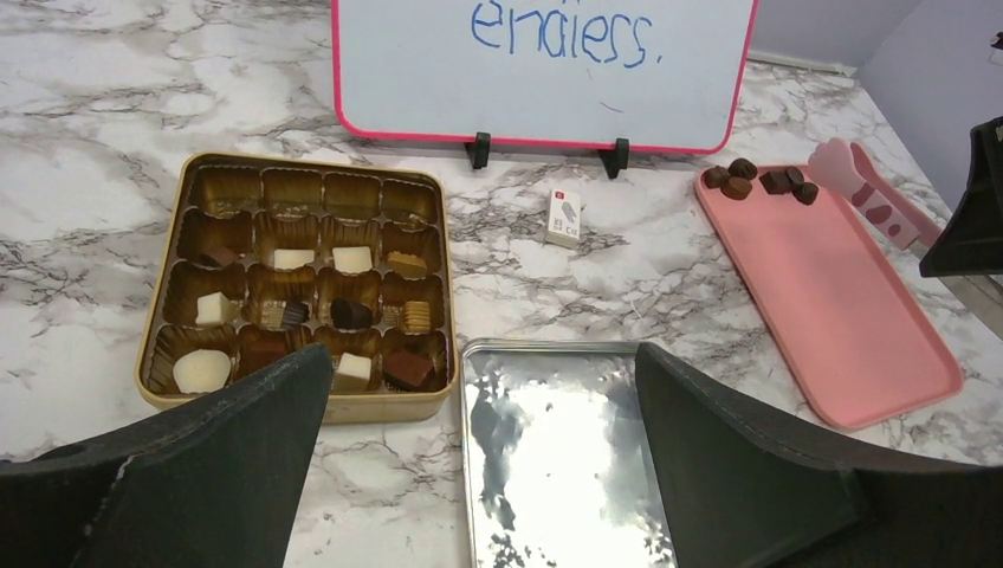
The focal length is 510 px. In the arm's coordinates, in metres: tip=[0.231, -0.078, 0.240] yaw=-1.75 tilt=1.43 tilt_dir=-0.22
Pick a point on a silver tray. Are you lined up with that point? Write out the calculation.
Silver tray: at (565, 509)
Going straight down, the gripper lands at: (398, 494)
Offset right in the image ≈ 0.119 m
Offset up in the image ≈ -0.005 m
Image right, in the arm's axes = (cos(yaw), sin(yaw)) = (cos(-1.75), sin(-1.75)) = (-0.178, -0.984)
Image up, in the arm's axes = (-sin(yaw), cos(yaw)) = (0.984, -0.178)
Move = offset right · image right + offset up · image up = 0.119 · (-0.178, -0.984) + (-0.005) · (0.984, -0.178) = (-0.026, -0.116) m
New position = tip + move = (0.231, -0.078) + (-0.026, -0.116) = (0.205, -0.194) m
Distance to move = √((-0.026)² + (-0.116)²) = 0.119 m
Lined up (within 0.02 m)? 0.119 ≥ 0.02, so no
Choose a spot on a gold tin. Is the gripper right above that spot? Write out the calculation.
Gold tin: at (259, 206)
Going straight down, the gripper lands at: (398, 494)
Offset right in the image ≈ -0.123 m
Offset up in the image ≈ 0.188 m
Image right, in the arm's axes = (cos(yaw), sin(yaw)) = (cos(-1.75), sin(-1.75)) = (-0.178, -0.984)
Image up, in the arm's axes = (-sin(yaw), cos(yaw)) = (0.984, -0.178)
Move = offset right · image right + offset up · image up = -0.123 · (-0.178, -0.984) + 0.188 · (0.984, -0.178) = (0.207, 0.088) m
New position = tip + move = (0.231, -0.078) + (0.207, 0.088) = (0.438, 0.010) m
Distance to move = √(0.207² + 0.088²) = 0.225 m
Lined up (within 0.02 m)? 0.225 ≥ 0.02, so no
